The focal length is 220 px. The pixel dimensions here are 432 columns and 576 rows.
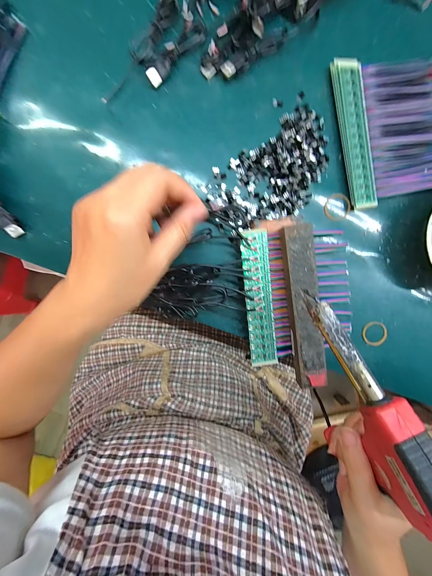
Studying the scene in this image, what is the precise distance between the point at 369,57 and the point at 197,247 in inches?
12.23

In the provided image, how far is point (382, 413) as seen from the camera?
0.522 feet

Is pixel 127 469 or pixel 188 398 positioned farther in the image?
pixel 188 398

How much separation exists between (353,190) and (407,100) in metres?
0.129

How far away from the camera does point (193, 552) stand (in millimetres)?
149

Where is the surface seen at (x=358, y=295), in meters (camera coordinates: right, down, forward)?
(0.189, 0.010, 0.293)

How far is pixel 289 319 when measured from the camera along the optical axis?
27.0cm

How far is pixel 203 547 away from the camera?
0.154 metres

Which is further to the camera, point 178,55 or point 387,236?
point 387,236

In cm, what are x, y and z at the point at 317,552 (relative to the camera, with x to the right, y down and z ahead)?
(8.1, 21.1, 17.6)

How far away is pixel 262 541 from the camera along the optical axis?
0.531 feet

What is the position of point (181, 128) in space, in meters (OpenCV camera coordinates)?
(-0.042, -0.191, 0.263)

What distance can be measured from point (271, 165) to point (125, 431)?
333 mm

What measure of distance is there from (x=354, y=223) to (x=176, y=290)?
0.242 m

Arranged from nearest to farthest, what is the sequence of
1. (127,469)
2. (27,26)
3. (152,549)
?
(152,549)
(127,469)
(27,26)

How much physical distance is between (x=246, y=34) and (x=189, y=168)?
159 mm

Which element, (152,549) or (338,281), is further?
(338,281)

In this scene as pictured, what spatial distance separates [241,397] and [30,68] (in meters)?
0.478

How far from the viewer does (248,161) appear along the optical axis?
0.876 feet

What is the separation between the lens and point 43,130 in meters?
0.253

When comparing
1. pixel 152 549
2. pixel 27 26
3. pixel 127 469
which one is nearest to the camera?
pixel 152 549

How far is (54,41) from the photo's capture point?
0.248 meters

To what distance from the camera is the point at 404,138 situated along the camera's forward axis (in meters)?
0.277
